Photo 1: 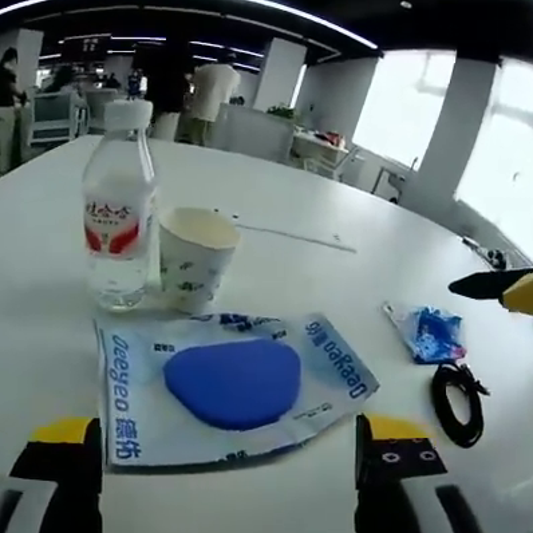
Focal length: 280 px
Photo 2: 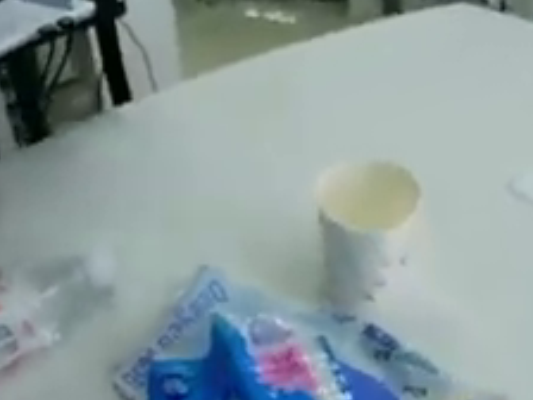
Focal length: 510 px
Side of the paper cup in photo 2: right.
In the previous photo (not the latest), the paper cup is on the left.
